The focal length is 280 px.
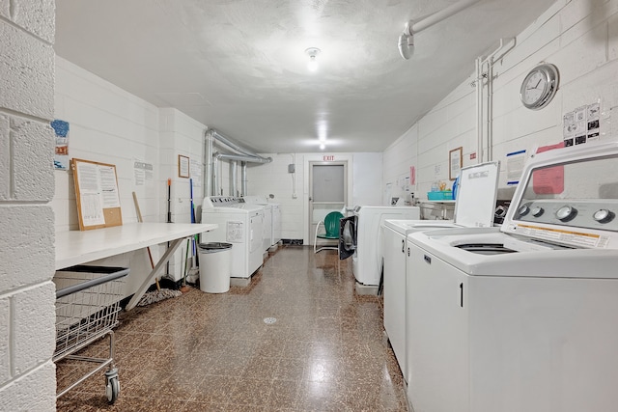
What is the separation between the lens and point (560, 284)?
0.73 m

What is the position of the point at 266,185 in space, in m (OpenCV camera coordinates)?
(-0.98, -0.46, 6.29)

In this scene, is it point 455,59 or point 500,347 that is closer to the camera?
point 500,347

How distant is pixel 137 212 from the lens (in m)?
2.92

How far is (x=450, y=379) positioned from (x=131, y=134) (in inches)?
131

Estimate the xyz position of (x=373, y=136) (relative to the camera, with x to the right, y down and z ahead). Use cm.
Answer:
(110, -119, 470)

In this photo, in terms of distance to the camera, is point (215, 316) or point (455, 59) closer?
point (455, 59)

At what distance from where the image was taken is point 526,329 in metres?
0.73

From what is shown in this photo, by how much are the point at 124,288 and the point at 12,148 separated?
2.66 metres

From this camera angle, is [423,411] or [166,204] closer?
[423,411]

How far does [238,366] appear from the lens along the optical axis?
1.79 meters

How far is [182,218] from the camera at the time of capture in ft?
11.4

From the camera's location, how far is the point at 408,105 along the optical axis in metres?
3.17

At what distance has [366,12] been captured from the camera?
157cm

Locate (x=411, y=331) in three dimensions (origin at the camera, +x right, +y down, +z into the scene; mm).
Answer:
(510, 622, 1364)

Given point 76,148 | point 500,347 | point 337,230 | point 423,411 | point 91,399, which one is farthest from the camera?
point 337,230

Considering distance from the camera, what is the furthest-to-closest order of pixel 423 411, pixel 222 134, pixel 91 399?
pixel 222 134
pixel 91 399
pixel 423 411

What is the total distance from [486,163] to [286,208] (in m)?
4.85

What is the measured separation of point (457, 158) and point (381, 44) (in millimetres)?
1341

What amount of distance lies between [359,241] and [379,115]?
5.44 ft

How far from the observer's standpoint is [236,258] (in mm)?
3490

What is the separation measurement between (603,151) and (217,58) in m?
2.27

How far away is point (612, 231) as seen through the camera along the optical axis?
85 centimetres
